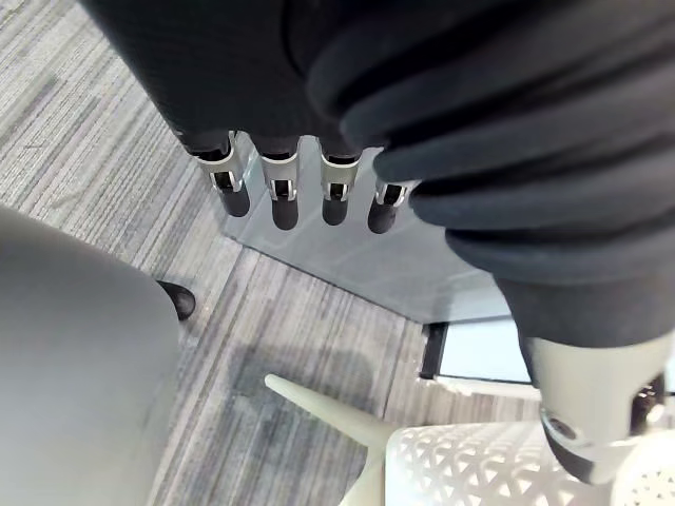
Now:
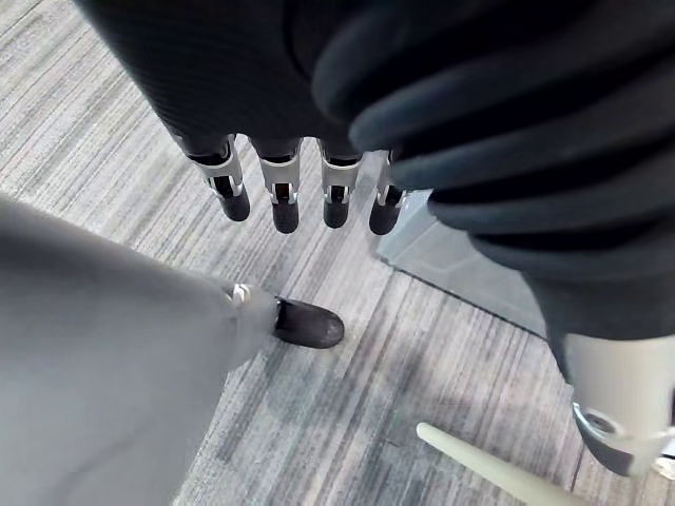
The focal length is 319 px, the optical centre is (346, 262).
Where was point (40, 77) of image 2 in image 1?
out of view
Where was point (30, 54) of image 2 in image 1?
out of view
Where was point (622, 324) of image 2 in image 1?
on the gripper
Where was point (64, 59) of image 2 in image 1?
out of view
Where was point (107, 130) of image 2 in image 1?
out of view
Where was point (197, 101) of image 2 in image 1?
on the gripper
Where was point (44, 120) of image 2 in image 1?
out of view
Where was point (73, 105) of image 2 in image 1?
out of view
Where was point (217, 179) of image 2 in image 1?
on the gripper
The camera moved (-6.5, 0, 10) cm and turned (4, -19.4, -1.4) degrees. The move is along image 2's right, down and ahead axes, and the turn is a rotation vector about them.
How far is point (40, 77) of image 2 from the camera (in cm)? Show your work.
Match in image 1: out of view, so can't triangulate
Depth by eye ≈ 55.7 cm
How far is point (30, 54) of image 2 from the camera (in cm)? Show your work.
Match in image 1: out of view, so can't triangulate
Depth by eye ≈ 56.4 cm
